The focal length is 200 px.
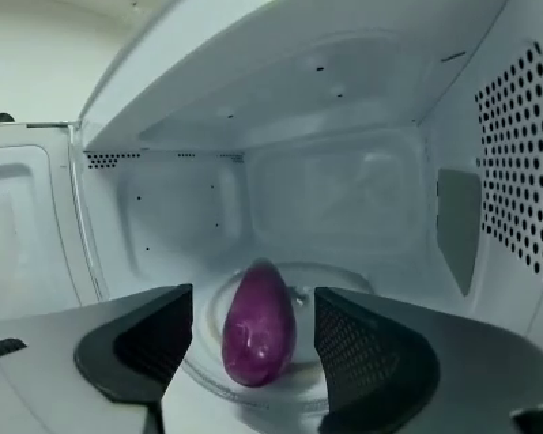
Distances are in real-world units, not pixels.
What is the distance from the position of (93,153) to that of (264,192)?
0.869 ft

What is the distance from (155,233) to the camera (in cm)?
24.1

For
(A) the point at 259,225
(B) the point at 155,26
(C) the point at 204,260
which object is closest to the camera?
(B) the point at 155,26

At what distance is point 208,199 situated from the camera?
319mm

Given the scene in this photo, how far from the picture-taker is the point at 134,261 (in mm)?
210

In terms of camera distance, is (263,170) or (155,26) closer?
(155,26)

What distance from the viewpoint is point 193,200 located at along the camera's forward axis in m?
0.29

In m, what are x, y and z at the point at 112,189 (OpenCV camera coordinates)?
(-0.167, -0.025, 0.178)

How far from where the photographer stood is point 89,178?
15.4cm

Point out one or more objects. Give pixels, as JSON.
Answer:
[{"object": "purple eggplant", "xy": [257, 325]}, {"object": "glass turntable", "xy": [336, 381]}]

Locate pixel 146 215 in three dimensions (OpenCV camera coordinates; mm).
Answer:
(-154, 2, 227)

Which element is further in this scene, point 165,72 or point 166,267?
point 166,267

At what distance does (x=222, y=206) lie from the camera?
1.132 feet

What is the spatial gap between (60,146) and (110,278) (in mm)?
145

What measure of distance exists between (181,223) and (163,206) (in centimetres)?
3.9

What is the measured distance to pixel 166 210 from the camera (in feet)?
0.83

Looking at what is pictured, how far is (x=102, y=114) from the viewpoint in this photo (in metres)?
0.10

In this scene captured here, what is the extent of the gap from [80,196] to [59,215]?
0.03m
